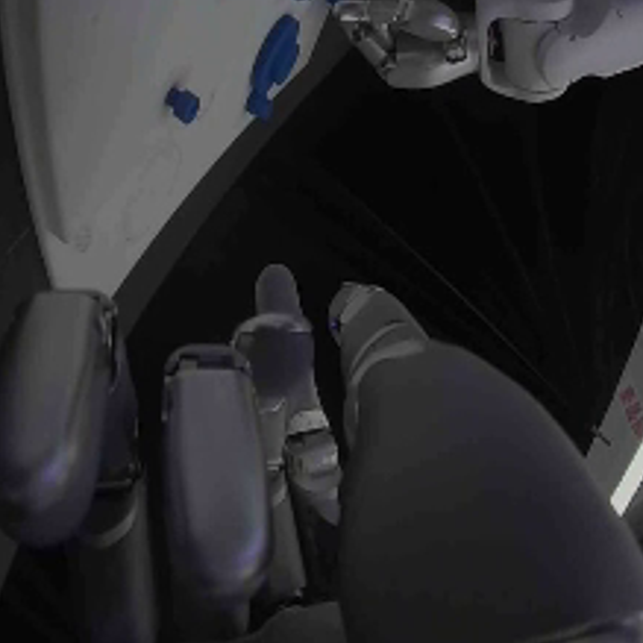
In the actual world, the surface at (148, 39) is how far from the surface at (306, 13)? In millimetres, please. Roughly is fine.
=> About 265 mm.
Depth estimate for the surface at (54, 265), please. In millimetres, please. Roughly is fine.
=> Maybe 177 mm.
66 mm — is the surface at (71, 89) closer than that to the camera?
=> Nope.
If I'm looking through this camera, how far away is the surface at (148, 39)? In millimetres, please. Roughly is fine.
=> That's 142 mm.
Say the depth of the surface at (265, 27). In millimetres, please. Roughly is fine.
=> Estimated at 283 mm.
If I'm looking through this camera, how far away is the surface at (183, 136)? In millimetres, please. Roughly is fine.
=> Looks like 258 mm.
